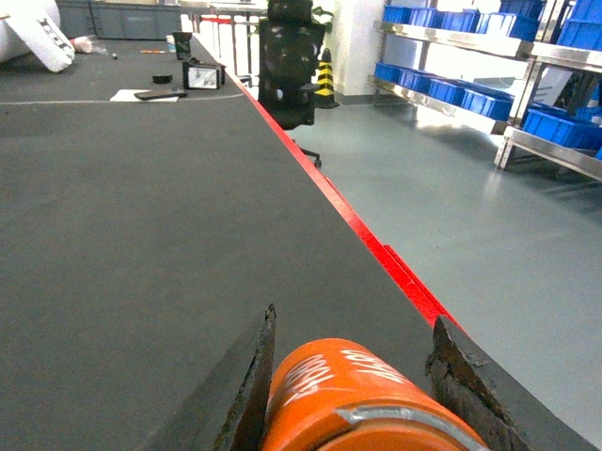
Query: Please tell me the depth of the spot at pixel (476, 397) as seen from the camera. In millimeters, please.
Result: 72 mm.
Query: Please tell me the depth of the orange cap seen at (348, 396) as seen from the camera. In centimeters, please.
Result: 7.5 cm.
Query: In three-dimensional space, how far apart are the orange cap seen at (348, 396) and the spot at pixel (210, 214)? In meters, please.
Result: 0.638 m.
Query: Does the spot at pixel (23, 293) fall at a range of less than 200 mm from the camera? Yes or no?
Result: No.
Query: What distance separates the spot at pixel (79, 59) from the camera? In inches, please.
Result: 74.7 in.
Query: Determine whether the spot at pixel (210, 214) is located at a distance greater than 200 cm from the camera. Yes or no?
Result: No.
